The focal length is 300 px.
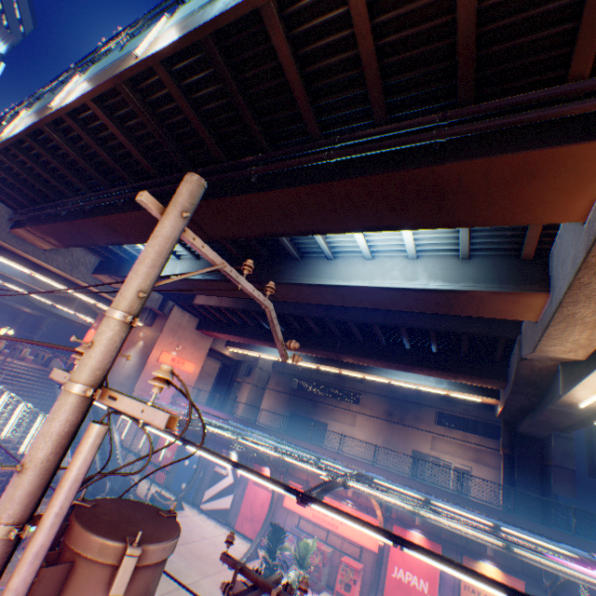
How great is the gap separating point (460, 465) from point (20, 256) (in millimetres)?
45605

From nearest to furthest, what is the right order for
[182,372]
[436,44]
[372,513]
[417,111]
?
[436,44]
[417,111]
[372,513]
[182,372]

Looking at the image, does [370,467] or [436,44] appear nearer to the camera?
[436,44]

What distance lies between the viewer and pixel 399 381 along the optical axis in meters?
26.0

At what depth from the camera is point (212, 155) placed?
1027 cm

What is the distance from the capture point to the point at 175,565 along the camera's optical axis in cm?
1512

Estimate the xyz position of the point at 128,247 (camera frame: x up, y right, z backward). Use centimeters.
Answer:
(329, -1103, -1934)

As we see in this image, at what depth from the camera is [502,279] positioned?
985cm

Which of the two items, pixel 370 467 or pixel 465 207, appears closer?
pixel 465 207

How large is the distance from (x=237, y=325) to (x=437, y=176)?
25.1m

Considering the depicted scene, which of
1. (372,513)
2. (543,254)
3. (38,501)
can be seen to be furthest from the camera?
(372,513)

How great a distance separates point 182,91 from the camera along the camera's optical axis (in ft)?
27.3

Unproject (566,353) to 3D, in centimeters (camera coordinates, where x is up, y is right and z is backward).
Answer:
(-194, 940, -1043)

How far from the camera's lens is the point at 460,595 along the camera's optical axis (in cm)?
1501

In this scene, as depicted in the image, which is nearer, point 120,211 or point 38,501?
point 38,501

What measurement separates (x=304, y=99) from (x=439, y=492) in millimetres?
20681

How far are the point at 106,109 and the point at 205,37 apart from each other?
209 inches

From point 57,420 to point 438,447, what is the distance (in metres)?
42.1

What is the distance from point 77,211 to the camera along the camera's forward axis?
1495cm

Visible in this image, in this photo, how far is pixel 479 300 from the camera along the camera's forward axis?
1055 centimetres

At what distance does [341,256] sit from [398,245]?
2.56 metres

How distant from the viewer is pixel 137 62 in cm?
780

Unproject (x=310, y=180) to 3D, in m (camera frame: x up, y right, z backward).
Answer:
(3.14, 0.33, -7.94)
